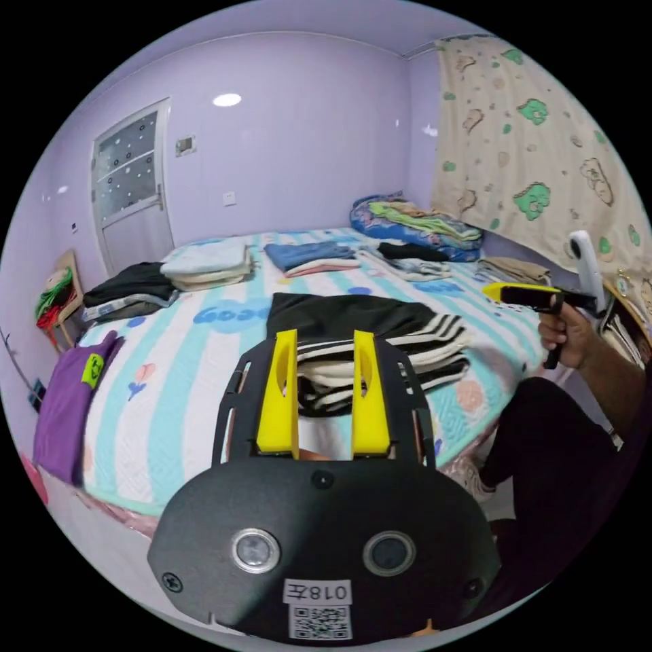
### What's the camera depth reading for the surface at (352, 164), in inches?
55.7 in

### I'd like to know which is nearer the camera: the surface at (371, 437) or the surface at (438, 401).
the surface at (371, 437)

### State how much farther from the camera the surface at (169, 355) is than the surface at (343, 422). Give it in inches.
3.2 in

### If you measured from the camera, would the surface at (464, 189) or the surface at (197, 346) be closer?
the surface at (197, 346)

